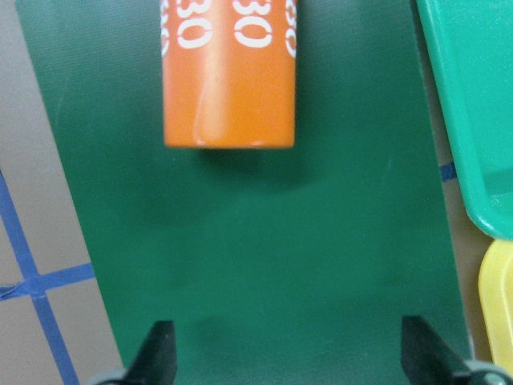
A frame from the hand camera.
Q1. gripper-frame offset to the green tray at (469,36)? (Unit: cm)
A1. 10.6 cm right; 13.9 cm up; 6.4 cm forward

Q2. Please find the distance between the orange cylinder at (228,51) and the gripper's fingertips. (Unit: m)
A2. 0.113 m

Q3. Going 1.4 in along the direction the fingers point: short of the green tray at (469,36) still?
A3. Yes

